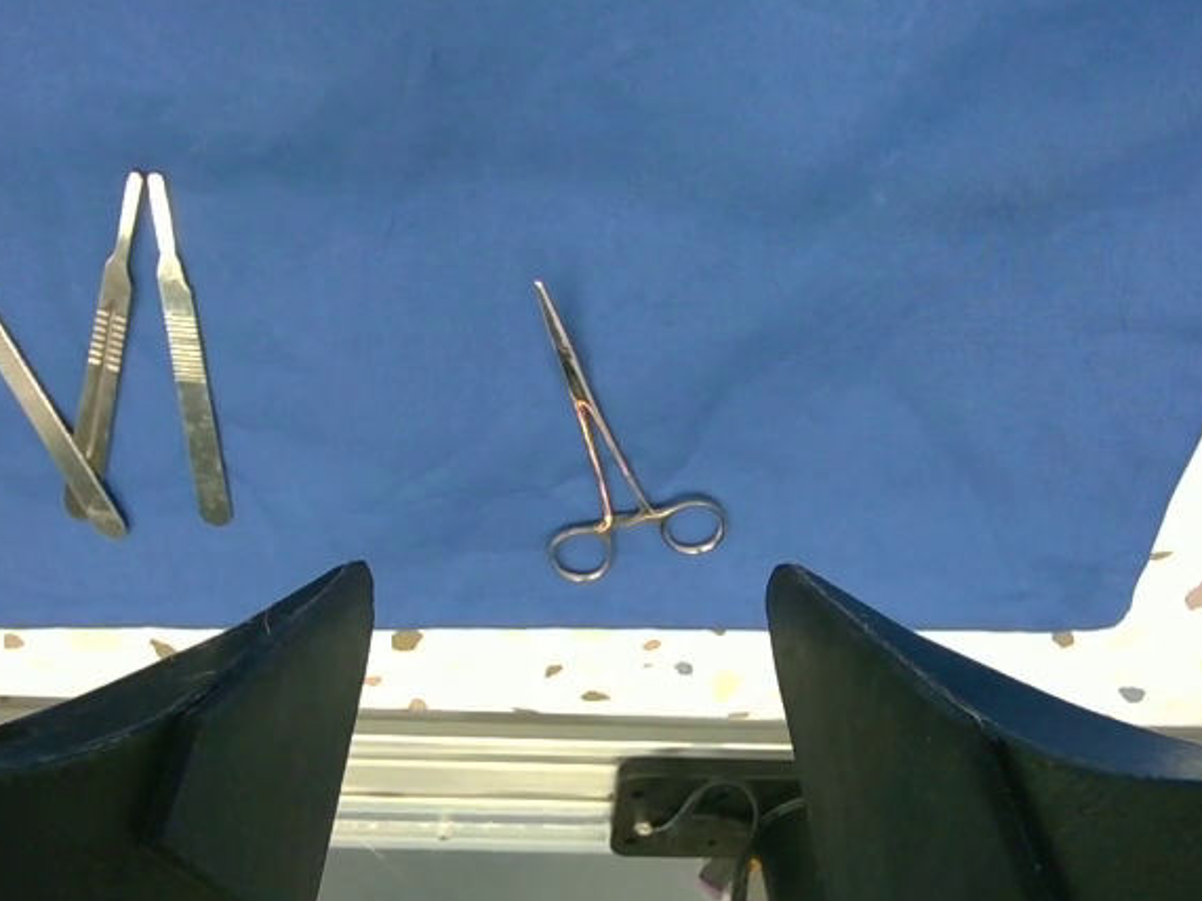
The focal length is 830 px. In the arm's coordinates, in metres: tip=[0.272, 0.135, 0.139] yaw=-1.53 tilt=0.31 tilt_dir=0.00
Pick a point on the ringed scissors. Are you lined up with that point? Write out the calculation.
Ringed scissors: at (586, 405)
Where the gripper would land: (568, 322)
Gap right in the image ≈ 0.005 m
Gap up in the image ≈ -0.028 m
Image right, in the arm's axes = (cos(yaw), sin(yaw)) = (cos(-1.53), sin(-1.53)) = (0.041, -0.999)
Image up, in the arm's axes = (-sin(yaw), cos(yaw)) = (0.999, 0.041)
Move = gap right · image right + gap up · image up = 0.005 · (0.041, -0.999) + (-0.028) · (0.999, 0.041) = (-0.028, -0.006) m
New position = tip + move = (0.272, 0.135) + (-0.028, -0.006) = (0.244, 0.129) m
Distance to move = √((-0.028)² + (-0.006)²) = 0.029 m
Lined up (within 0.02 m)? 0.029 ≥ 0.02, so no
